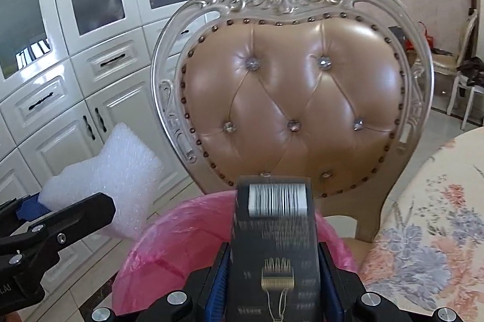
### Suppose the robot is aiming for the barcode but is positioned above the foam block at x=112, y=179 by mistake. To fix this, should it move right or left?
right

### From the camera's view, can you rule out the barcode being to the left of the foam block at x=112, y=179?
yes

